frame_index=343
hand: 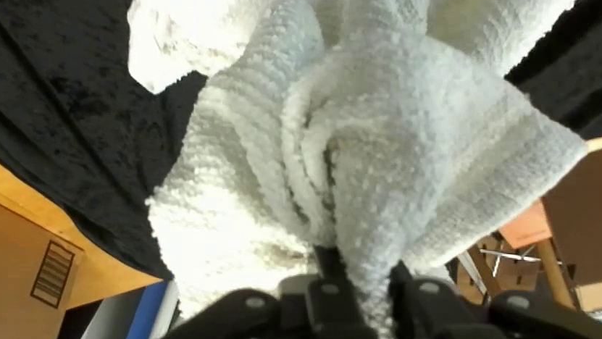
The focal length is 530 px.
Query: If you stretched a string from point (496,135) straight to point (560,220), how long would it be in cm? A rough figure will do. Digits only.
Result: 84
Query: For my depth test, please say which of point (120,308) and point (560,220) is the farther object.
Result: point (120,308)
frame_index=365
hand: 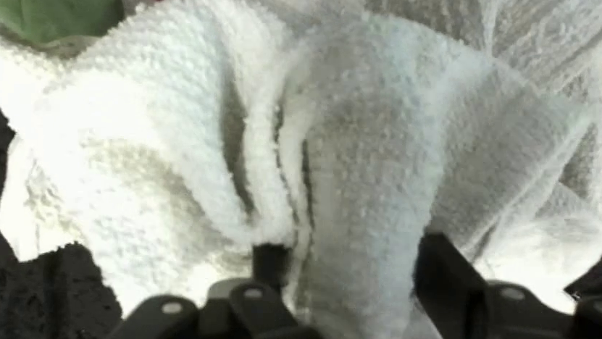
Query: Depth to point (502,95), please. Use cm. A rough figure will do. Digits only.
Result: 16
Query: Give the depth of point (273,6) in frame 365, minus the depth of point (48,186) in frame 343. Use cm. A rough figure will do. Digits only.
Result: -39
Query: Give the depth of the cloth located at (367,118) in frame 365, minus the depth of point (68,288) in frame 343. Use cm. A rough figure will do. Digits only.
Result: -48
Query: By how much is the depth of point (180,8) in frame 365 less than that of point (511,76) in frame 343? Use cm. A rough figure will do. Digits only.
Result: 31
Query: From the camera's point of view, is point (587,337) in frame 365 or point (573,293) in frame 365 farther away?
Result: point (573,293) in frame 365
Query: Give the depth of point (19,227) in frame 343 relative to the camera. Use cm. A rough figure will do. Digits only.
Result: 59
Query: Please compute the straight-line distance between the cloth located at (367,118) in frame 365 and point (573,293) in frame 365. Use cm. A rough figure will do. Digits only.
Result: 21
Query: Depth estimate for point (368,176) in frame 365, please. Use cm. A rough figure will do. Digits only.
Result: 13
